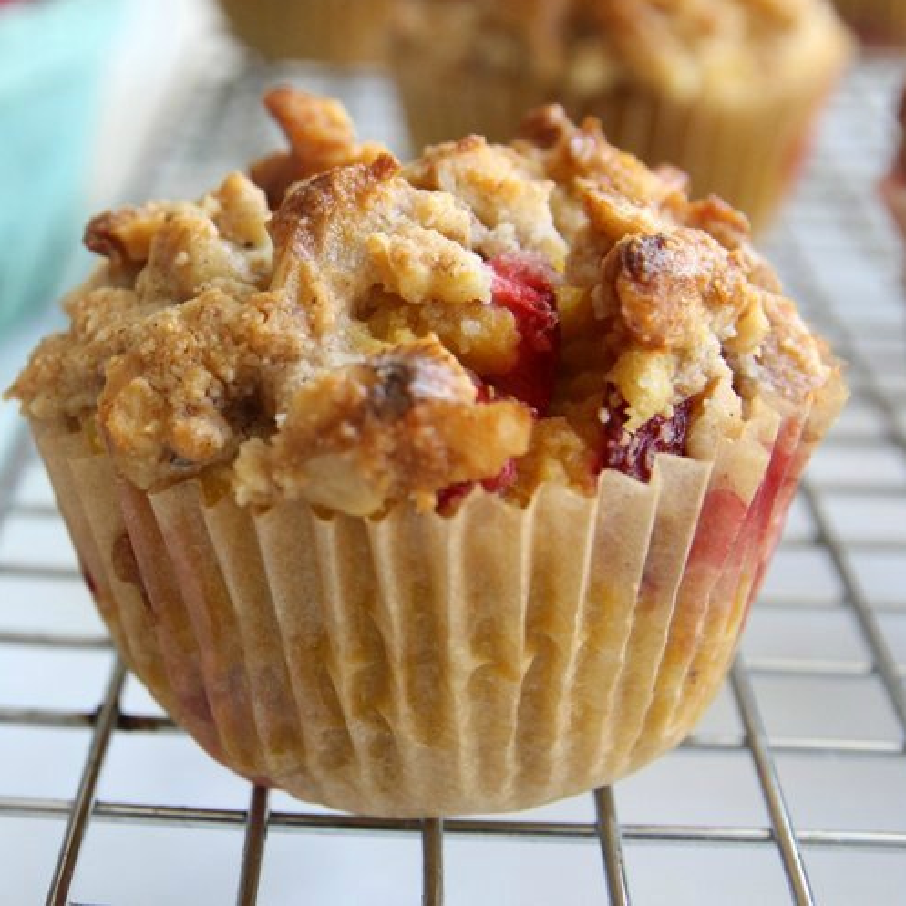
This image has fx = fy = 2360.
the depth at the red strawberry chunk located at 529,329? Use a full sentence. In this image, the depth of the red strawberry chunk located at 529,329 is roughly 20.6 cm.
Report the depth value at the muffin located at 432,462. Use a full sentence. Relative to the camera, the muffin located at 432,462 sits at a depth of 19.1 cm.
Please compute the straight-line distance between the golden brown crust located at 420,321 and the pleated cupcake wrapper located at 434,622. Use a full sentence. Taking depth into account, the golden brown crust located at 420,321 and the pleated cupcake wrapper located at 434,622 are 2.6 cm apart.
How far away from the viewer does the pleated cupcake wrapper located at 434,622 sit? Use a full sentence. Seen from the camera, the pleated cupcake wrapper located at 434,622 lies at a depth of 20.6 cm.
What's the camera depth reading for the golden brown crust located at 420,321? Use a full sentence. The depth of the golden brown crust located at 420,321 is 20.5 cm.
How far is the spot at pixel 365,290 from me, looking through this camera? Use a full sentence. In camera coordinates, the spot at pixel 365,290 has a depth of 20.6 cm.
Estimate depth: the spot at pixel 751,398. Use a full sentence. The camera sees the spot at pixel 751,398 at a depth of 20.9 cm.
